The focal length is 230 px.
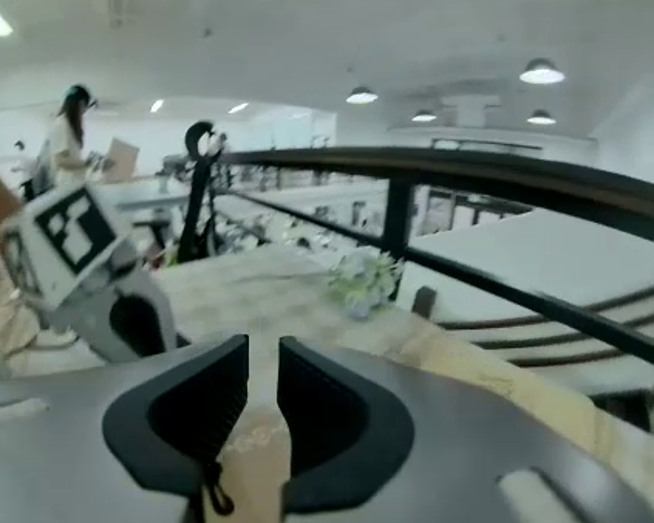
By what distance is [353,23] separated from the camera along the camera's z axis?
100.68 inches

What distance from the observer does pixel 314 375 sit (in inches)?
3.35

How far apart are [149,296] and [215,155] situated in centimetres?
82.3

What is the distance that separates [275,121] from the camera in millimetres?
4847

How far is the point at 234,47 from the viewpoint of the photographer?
2666 millimetres

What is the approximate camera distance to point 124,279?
158 mm

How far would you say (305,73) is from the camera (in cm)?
374.7

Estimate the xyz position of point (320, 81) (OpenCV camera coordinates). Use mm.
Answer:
(48, -3722, 4055)

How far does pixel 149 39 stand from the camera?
187.3 cm

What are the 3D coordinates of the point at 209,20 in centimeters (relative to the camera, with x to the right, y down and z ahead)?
(-151.9, -351.8, 202.4)

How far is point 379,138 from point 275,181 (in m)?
2.91

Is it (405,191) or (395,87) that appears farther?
(395,87)

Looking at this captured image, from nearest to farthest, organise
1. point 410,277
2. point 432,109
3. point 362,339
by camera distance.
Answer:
point 362,339, point 410,277, point 432,109

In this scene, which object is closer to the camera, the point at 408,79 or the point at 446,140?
the point at 408,79

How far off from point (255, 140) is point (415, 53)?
12.505 ft

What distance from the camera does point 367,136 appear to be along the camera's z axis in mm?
5382

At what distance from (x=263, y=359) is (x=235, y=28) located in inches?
171.51
